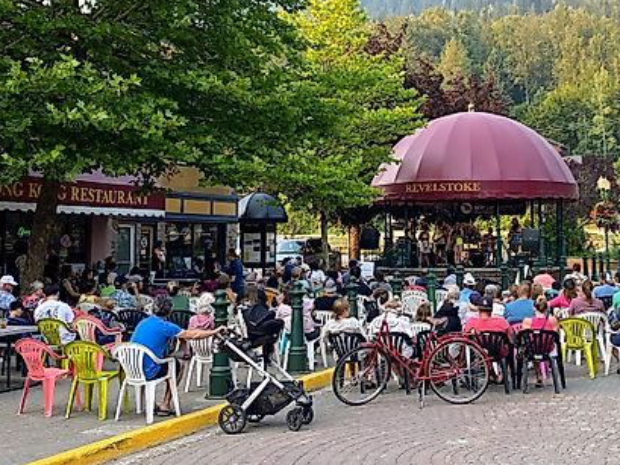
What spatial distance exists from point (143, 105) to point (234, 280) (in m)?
9.25

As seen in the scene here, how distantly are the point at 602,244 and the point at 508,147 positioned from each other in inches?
1007

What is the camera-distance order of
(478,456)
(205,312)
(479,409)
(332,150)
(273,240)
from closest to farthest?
(478,456) < (479,409) < (205,312) < (332,150) < (273,240)

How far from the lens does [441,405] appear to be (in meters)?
11.9

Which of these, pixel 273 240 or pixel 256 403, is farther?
pixel 273 240

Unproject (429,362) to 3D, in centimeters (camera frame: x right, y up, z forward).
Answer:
(143, -155, 1216)

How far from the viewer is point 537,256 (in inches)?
1232

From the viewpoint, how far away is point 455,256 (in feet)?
108

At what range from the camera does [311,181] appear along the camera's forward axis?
2337 centimetres

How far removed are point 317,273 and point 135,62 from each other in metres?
7.54

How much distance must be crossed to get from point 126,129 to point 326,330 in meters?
4.28

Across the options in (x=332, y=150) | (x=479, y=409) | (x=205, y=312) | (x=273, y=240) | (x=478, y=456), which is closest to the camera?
(x=478, y=456)

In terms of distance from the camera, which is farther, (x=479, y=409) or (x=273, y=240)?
(x=273, y=240)

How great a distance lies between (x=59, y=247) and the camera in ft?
87.0

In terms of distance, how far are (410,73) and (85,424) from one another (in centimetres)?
3534

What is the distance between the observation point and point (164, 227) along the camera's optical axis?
33433 mm

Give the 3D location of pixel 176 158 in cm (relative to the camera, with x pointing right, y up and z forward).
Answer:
(-210, 119, 1627)

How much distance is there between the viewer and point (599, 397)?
1220cm

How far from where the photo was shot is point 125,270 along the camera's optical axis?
2876cm

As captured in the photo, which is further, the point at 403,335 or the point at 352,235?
the point at 352,235

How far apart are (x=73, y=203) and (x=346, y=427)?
12765 mm

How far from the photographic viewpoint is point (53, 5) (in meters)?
16.3

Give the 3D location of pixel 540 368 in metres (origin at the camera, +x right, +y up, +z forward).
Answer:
(3.00, -1.77, 13.15)
